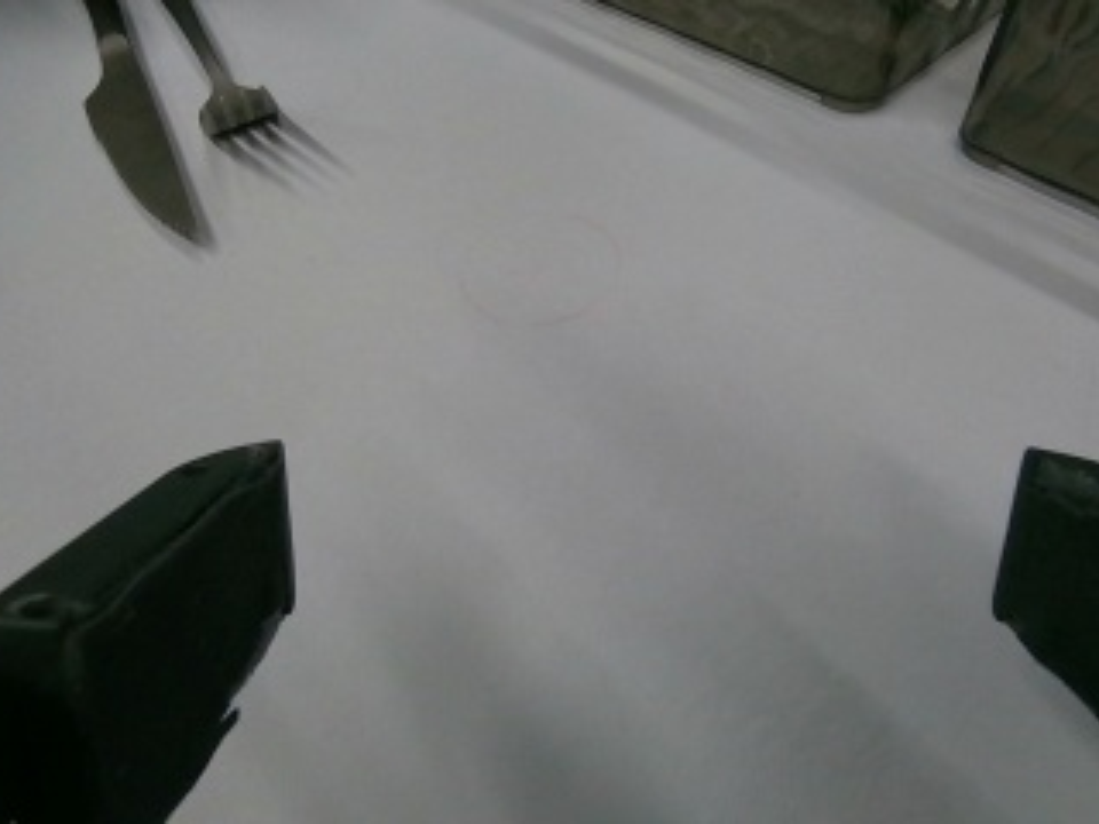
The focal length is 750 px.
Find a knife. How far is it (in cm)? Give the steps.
Location: (125, 115)
Opposite edges: (96, 136), (157, 113)
Size in the image = √((157 - 96)² + (136 - 113)²) = 65 px
Actual size ≈ 2.0 cm
Distance from the camera = focal length × actual size / size in the image = 750 × 2.0 / 65 = 23.1 cm
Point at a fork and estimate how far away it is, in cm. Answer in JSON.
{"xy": [242, 108], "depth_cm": 23.5}
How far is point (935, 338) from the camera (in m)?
0.157
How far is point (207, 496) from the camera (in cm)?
6.8
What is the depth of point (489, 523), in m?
0.142
